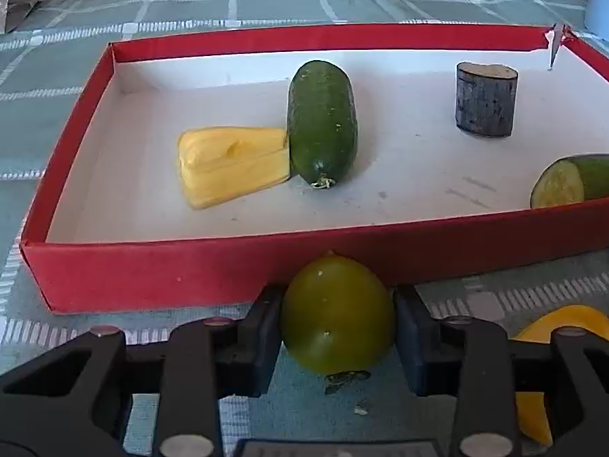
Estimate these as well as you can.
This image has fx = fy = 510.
Q1. When the yellow wedge and the dark cut cylinder at (486, 97) are slid together sideways, which edge of the yellow wedge makes contact, right or left? Answer in JSON.
A1. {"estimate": "right"}

Q2. If the whole cucumber slid steadily leftward across the picture while the dark cut cylinder at (486, 97) stayed put, would their side-to-side gap shrink at first? Answer in JSON.
A2. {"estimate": "no"}

Q3. Counting pixel columns from the left edge, does the yellow wedge sit in a lower-numbered column than the round green fruit at (336, 311)? Answer in JSON.
A3. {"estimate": "yes"}

Q4. If a sensor reports each object's distance from the lens in meters, which reading would be higher, the yellow wedge or the round green fruit at (336, 311)? Answer in JSON.
A4. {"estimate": "the yellow wedge"}

Q5. Suppose a depth sensor's output is colored so far things are bright and near things are dark. Which of the round green fruit at (336, 311) or the yellow wedge shows up brighter? Answer in JSON.
A5. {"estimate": "the yellow wedge"}

